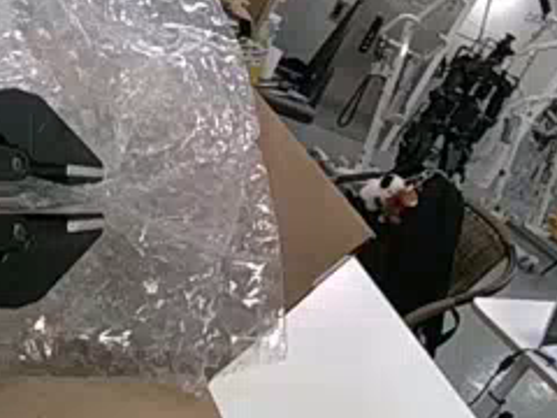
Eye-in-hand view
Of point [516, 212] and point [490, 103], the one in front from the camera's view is point [490, 103].
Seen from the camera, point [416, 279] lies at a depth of 1.26 m.
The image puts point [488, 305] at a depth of 0.98 m.
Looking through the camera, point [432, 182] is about 1.24 m away.
